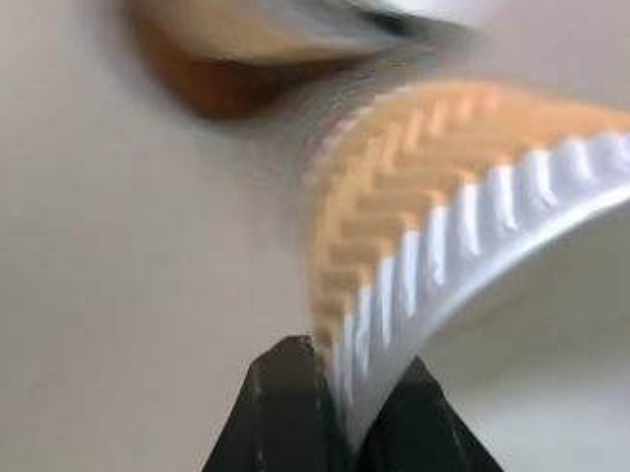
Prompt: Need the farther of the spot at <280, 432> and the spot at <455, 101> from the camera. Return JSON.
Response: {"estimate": "spot at <455, 101>"}

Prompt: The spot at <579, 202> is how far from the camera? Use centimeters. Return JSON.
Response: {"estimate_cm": 6.9}

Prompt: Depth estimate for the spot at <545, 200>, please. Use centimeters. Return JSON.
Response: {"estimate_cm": 7.0}

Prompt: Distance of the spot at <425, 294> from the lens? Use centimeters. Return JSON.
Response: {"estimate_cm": 7.1}

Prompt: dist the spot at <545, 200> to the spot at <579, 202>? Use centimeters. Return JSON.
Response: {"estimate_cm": 0.3}

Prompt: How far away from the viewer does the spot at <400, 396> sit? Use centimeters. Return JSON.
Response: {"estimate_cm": 7.2}

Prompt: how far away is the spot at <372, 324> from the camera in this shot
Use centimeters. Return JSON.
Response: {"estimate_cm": 7.4}

